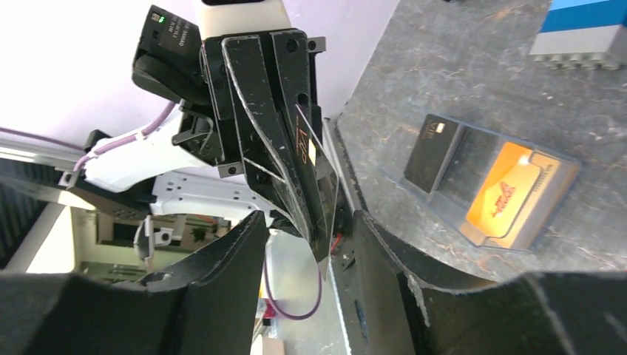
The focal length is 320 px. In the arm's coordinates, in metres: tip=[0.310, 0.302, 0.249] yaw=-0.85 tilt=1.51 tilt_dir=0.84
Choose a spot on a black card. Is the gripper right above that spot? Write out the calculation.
Black card: pixel (438, 137)
Where the gripper would land: (600, 272)
Error right in the picture ≈ -0.078 m
Error up in the picture ≈ 0.173 m
Picture right, in the arm's axes = (cos(yaw), sin(yaw)) = (cos(-0.85), sin(-0.85)) = (0.660, -0.751)
Picture up, in the arm's axes = (-sin(yaw), cos(yaw)) = (0.751, 0.660)
Move = error right * picture right + error up * picture up = -0.078 * (0.660, -0.751) + 0.173 * (0.751, 0.660) = (0.078, 0.173) m
Target = tip + move = (0.310, 0.302) + (0.078, 0.173) = (0.388, 0.475) m
Distance to move = sqrt(0.078^2 + 0.173^2) = 0.190 m
Lined up (within 0.02 m)? 0.190 >= 0.02, so no
